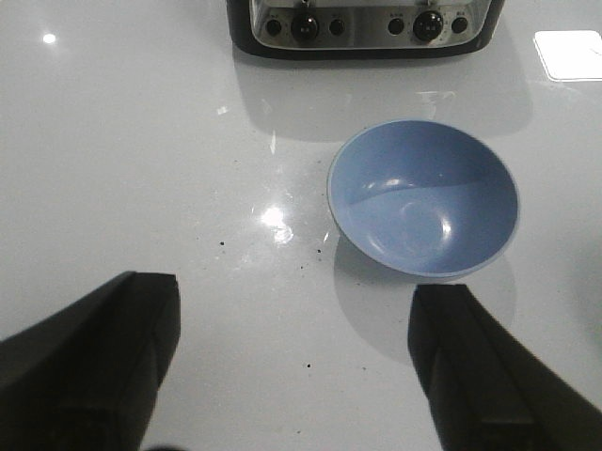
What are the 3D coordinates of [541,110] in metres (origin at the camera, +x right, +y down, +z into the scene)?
(0.227, -0.089, 0.440)

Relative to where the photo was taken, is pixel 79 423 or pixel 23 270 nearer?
pixel 79 423

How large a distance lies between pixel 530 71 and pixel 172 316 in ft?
1.553

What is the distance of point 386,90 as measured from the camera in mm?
457

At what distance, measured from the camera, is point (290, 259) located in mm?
361

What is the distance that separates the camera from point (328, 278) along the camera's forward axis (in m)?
0.352

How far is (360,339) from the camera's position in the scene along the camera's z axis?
0.326 metres

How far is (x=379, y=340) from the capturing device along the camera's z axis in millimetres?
326

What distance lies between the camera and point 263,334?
329 mm

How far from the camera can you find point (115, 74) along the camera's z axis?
0.473 m

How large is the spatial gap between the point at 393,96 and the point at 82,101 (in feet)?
0.999

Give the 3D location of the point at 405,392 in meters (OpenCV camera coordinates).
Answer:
(0.069, 0.125, 0.308)

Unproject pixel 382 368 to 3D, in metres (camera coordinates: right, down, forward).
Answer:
(0.055, 0.112, 0.316)

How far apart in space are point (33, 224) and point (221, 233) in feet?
0.507

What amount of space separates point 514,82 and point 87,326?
1.551 ft

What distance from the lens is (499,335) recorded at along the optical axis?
8.9 centimetres

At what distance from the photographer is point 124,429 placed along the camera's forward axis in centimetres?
7.7

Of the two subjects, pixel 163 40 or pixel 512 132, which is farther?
pixel 163 40

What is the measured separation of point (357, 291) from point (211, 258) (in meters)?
0.116

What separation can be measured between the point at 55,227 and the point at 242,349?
0.186 m

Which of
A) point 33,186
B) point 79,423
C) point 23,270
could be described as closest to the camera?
point 79,423

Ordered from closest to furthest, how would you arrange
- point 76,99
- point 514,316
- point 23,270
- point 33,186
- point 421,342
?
point 421,342 < point 514,316 < point 23,270 < point 33,186 < point 76,99

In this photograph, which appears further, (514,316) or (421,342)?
(514,316)
